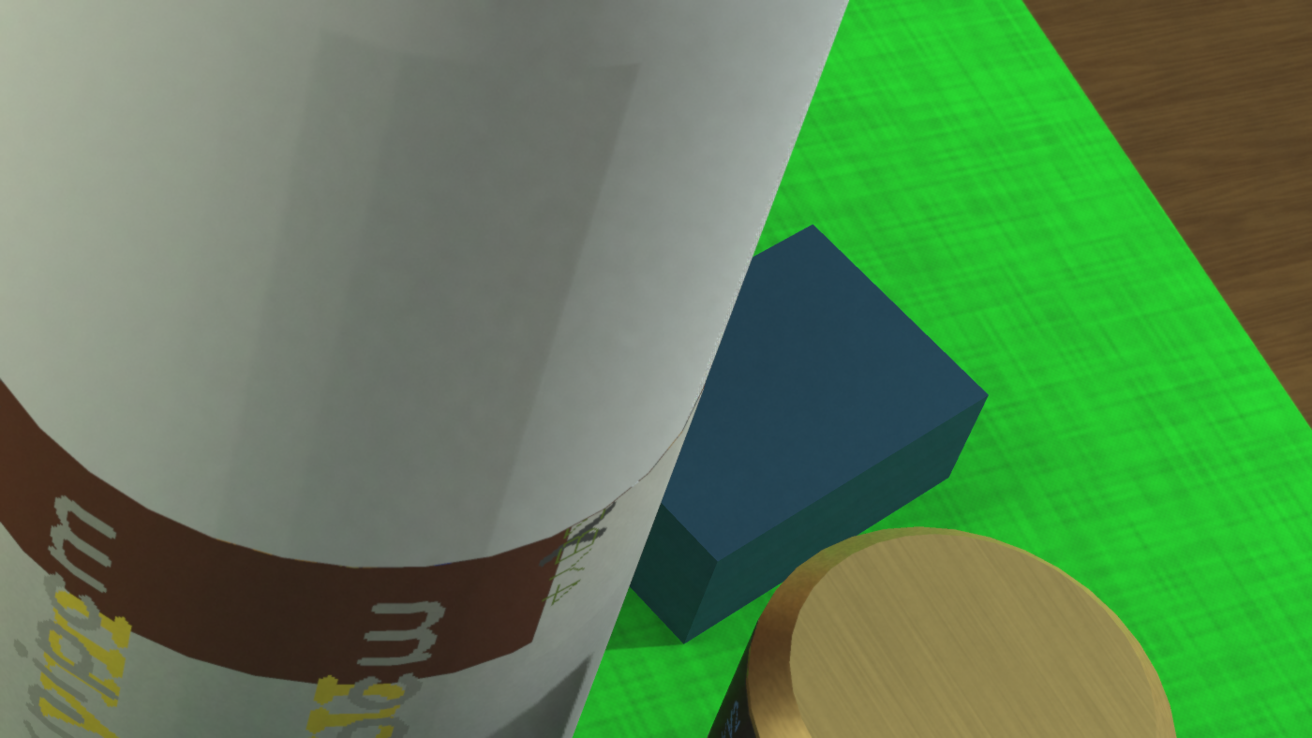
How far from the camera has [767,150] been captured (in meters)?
0.328

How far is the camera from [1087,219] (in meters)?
0.634

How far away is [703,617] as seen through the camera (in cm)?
54.5

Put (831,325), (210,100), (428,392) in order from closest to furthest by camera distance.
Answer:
(210,100) → (428,392) → (831,325)

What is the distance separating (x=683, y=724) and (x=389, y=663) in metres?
0.177

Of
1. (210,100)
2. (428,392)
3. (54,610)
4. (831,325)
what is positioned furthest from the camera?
(831,325)

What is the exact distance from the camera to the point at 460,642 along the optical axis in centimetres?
36.8

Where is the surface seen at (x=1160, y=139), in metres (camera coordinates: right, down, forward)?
(0.293, -0.133, 1.900)

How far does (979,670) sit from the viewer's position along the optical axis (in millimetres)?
388

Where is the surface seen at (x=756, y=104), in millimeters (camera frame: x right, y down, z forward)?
(10, -26, 316)

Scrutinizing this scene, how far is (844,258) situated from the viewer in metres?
0.579

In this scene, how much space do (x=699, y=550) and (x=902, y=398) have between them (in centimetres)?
5.2

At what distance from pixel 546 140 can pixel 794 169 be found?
12.80 inches

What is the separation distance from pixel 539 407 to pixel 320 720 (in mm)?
58

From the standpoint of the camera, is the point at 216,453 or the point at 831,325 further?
the point at 831,325

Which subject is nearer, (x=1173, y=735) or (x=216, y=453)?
(x=216, y=453)

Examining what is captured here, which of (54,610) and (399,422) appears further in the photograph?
(54,610)

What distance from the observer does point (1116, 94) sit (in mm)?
1916

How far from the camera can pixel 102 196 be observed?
0.321 metres

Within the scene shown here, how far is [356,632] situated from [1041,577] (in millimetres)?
89

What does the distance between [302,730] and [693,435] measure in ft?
0.590

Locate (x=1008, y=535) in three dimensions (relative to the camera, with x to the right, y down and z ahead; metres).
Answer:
(0.062, 0.029, 0.579)

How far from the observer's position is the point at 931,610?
39.2cm
